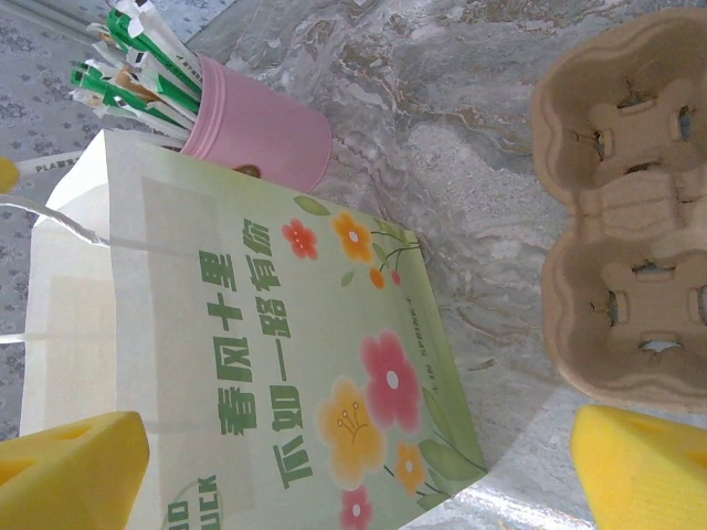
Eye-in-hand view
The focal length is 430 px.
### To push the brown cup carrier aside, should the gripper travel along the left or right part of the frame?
right

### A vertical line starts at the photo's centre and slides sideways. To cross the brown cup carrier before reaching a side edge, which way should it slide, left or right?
right

